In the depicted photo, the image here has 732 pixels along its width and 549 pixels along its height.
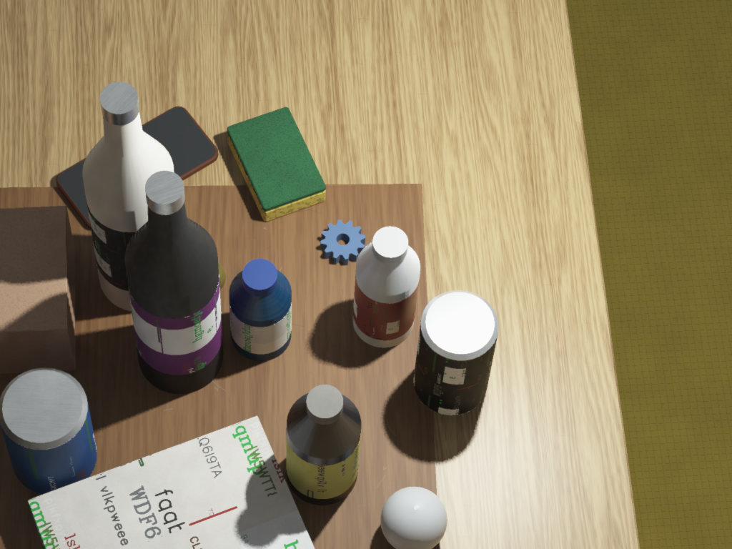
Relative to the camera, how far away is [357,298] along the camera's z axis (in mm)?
1900

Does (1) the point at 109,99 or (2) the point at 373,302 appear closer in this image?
(1) the point at 109,99

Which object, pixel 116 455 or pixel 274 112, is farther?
pixel 274 112

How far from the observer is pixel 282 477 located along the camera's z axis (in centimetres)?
185.5

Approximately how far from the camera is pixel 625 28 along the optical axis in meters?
3.033

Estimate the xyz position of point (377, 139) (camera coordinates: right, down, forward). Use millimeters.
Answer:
(10, -128, 2055)

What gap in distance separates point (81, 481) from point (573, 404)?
1.443ft

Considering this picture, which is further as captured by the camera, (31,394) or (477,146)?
(477,146)

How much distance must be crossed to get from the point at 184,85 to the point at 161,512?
0.450 metres

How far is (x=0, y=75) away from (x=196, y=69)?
0.612ft

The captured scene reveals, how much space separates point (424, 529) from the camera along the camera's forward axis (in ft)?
5.967

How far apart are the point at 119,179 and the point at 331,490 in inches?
12.71

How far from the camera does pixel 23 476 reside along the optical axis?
1.851 metres

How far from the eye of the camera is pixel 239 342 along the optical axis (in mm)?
1922

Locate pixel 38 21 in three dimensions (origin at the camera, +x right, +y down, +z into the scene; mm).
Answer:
(-317, -245, 2104)

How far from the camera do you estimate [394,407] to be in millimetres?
1925

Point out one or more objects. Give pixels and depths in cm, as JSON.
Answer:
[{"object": "bottle", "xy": [260, 311], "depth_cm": 186.5}, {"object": "ball", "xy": [414, 519], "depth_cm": 181.7}]

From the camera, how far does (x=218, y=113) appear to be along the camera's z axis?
6.766 feet
